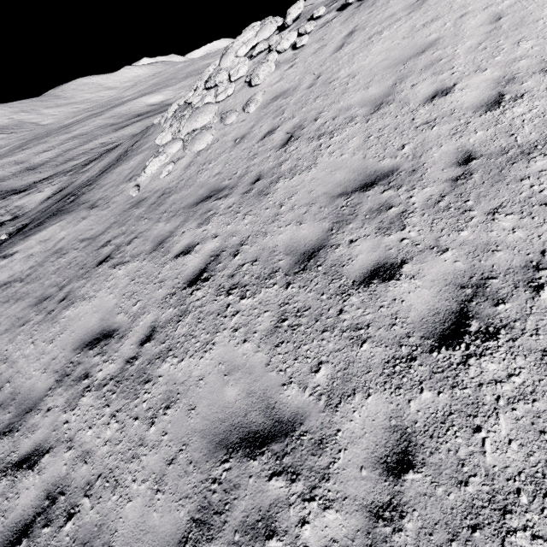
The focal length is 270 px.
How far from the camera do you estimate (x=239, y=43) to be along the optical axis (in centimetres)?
1278

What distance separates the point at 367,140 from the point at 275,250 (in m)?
3.01

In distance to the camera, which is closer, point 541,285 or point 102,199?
point 541,285

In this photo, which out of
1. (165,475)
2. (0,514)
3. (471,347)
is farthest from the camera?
(0,514)

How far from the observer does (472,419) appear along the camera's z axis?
2334 millimetres

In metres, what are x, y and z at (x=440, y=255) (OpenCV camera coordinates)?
(2.06, -0.22, 3.37)

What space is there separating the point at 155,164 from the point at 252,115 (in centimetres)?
434

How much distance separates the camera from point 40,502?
3.67 meters

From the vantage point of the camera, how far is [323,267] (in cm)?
406

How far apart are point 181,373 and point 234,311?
117 cm

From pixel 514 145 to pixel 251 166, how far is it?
17.2ft

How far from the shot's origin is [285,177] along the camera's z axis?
602 cm

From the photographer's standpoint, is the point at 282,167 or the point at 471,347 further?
the point at 282,167

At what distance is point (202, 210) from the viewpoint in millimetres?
6797

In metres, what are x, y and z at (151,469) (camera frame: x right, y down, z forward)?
(-1.48, 2.38, 3.31)

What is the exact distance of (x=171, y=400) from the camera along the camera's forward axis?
150 inches

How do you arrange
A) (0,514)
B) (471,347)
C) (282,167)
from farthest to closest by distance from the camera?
(282,167), (0,514), (471,347)

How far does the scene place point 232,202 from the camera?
6.35m

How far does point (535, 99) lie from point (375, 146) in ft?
7.63

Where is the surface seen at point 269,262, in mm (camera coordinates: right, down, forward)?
(-65, -180, 4605)

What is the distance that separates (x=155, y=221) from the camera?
775 centimetres

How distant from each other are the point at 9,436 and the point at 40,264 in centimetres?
722

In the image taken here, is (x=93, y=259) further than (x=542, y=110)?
Yes
